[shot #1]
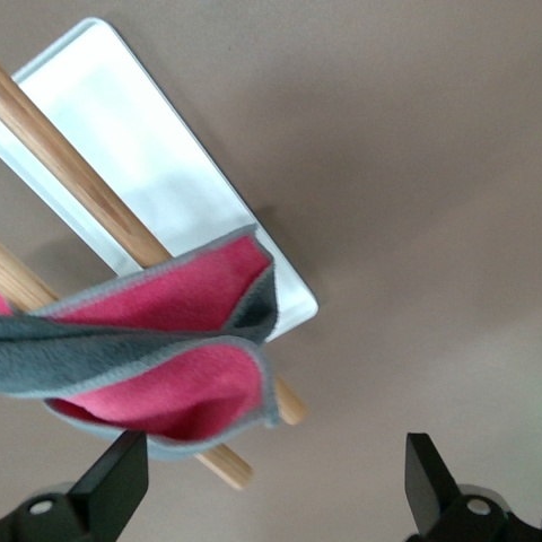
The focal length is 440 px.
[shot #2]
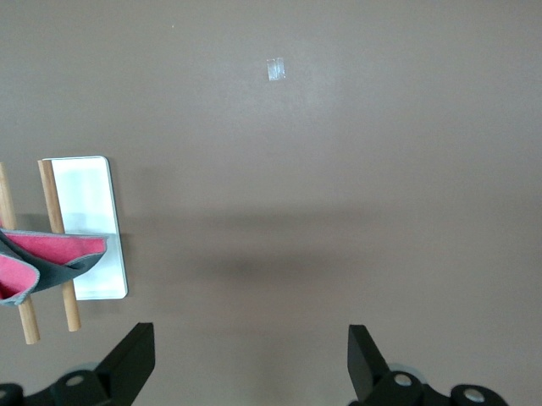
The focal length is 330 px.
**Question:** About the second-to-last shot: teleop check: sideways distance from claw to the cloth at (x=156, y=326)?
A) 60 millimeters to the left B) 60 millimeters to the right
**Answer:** A

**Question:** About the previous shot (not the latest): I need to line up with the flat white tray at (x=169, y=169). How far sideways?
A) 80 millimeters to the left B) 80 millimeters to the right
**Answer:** A

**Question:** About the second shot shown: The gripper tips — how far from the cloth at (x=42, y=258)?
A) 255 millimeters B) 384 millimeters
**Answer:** B

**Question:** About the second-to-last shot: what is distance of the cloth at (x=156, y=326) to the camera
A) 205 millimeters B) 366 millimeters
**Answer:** A

